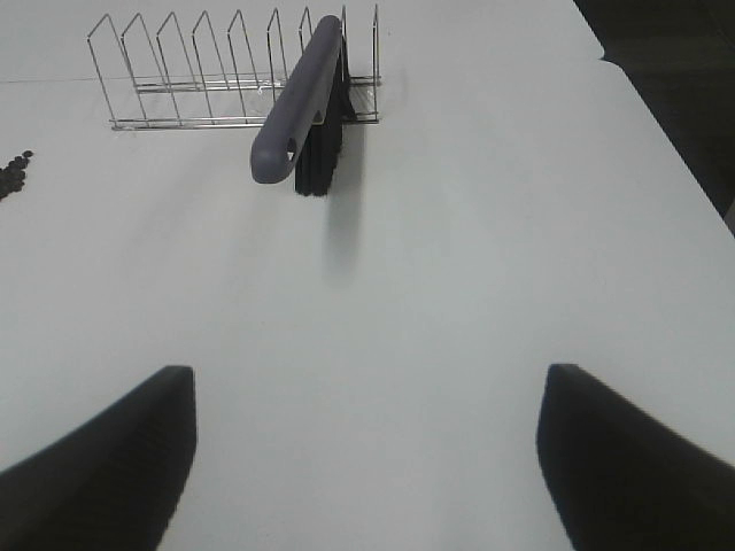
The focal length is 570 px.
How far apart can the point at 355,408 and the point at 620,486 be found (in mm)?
322

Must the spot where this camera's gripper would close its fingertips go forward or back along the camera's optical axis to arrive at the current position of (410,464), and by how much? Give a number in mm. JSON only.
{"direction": "forward", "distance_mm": 251}

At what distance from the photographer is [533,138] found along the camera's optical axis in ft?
2.04

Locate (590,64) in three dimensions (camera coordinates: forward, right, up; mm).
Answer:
(726, 280, 239)

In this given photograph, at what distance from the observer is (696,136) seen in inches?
78.09

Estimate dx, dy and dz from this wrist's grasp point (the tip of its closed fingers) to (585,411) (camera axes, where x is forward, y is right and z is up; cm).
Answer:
(-2.0, 3.7, 0.4)

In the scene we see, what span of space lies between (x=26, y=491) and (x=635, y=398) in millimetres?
407

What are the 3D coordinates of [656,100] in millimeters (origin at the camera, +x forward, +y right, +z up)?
(2139, 1064, 572)

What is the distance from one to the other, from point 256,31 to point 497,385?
0.61 metres

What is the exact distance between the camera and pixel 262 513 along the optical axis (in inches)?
13.86

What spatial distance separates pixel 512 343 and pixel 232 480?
22.1 cm

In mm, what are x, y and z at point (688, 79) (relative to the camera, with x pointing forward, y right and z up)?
(2241, 1238, 679)

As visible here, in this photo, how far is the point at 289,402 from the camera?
40.5 centimetres

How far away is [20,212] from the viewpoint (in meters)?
0.55

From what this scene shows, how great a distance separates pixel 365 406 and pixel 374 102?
394 mm

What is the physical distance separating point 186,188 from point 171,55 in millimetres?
280

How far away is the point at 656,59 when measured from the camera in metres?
2.36

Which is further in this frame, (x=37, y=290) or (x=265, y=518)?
(x=37, y=290)

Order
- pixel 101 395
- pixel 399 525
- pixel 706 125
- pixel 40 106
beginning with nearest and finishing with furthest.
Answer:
pixel 399 525, pixel 101 395, pixel 40 106, pixel 706 125

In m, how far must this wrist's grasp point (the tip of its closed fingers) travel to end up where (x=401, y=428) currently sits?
0.28

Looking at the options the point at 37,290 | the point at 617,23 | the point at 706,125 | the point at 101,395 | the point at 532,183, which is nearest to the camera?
the point at 101,395

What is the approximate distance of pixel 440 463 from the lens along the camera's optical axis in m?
0.37

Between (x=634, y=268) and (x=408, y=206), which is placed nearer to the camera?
(x=634, y=268)

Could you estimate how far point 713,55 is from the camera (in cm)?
237.0

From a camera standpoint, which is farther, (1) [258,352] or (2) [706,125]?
(2) [706,125]

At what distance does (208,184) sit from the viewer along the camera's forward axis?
57.5 cm

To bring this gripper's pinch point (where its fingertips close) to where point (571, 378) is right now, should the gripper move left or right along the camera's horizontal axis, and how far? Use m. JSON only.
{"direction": "right", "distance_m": 0.038}
